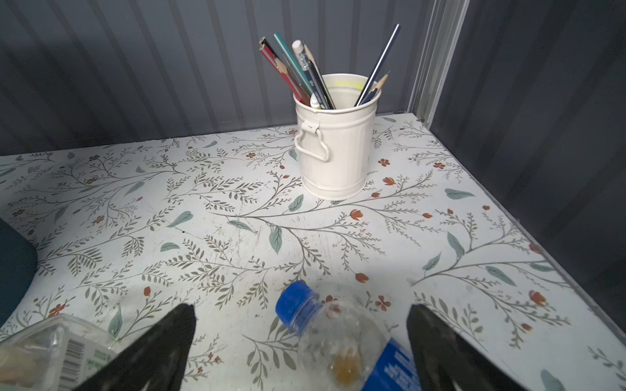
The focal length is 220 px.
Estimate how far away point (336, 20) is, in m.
0.362
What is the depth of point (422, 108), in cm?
45.1
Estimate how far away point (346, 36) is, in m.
0.378
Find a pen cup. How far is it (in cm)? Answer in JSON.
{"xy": [333, 137], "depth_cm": 22.3}
